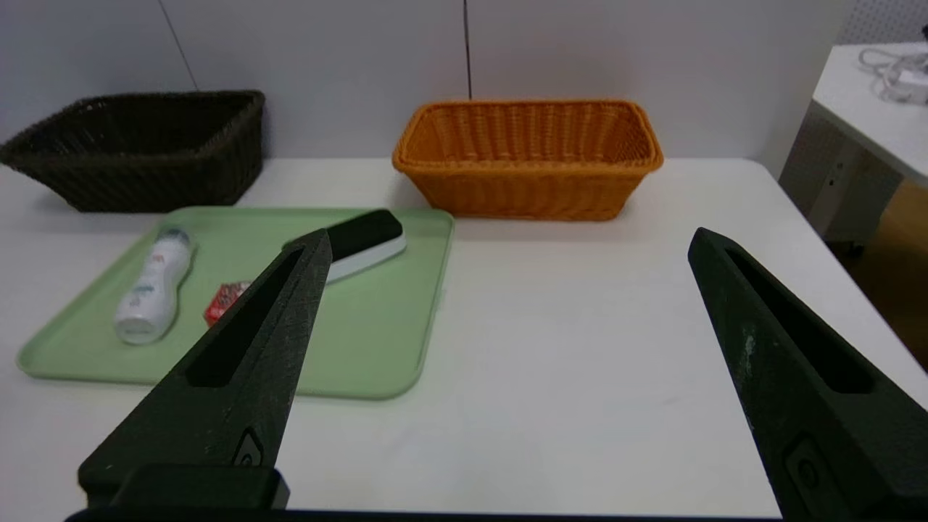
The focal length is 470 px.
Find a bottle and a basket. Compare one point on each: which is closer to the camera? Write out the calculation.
Bottle: at (146, 310), depth ~ 41.9 cm
Basket: at (536, 176), depth ~ 48.5 cm
Compare the depths: 41.9 < 48.5
Closer to the camera: bottle
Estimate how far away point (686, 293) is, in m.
0.45
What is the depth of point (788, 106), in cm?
59.7
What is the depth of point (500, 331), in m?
0.42
